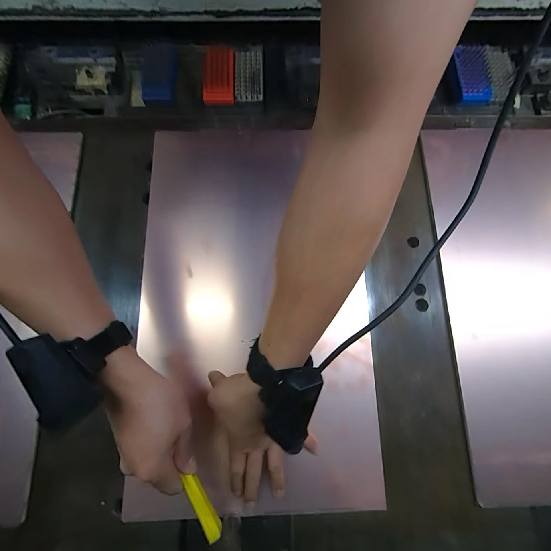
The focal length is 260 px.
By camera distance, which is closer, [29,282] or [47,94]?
[29,282]

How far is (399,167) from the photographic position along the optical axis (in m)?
0.175

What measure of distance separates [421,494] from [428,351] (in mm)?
192

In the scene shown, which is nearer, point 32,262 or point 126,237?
point 32,262

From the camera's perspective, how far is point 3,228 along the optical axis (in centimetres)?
20.9

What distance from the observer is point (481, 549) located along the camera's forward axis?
0.333 meters

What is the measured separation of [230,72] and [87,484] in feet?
2.270

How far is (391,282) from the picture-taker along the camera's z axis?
41.9cm

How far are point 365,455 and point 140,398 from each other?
30.3 cm

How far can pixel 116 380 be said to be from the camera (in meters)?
0.245

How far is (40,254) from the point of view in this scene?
8.85 inches

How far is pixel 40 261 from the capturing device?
223 millimetres

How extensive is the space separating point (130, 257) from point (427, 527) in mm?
571

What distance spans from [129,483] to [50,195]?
0.366 m

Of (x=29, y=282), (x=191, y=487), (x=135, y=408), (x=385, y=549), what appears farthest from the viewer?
(x=385, y=549)

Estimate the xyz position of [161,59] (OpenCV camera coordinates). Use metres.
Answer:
(-0.208, -0.395, 0.476)

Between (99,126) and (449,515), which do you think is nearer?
(449,515)

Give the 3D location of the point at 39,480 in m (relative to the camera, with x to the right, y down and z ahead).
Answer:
(-0.319, 0.277, 0.352)

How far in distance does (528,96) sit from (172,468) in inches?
33.83

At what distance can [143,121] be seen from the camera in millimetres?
474

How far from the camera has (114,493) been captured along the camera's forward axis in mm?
358

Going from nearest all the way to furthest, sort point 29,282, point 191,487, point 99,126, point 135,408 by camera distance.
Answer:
point 29,282 < point 135,408 < point 191,487 < point 99,126

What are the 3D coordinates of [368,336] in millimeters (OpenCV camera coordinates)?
(141, 92, 393)
